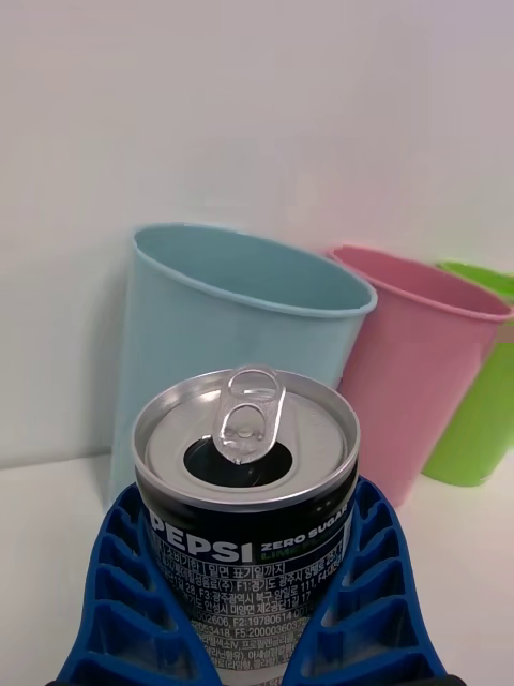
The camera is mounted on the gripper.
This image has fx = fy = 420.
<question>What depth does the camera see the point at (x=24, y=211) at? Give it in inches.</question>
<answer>About 10.8 in</answer>
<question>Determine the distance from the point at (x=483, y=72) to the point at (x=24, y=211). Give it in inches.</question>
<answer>About 16.5 in</answer>
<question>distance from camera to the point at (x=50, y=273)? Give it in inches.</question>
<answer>About 11.8 in</answer>
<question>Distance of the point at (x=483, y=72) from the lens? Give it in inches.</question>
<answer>About 15.4 in</answer>
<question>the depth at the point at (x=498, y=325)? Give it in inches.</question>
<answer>About 12.1 in</answer>
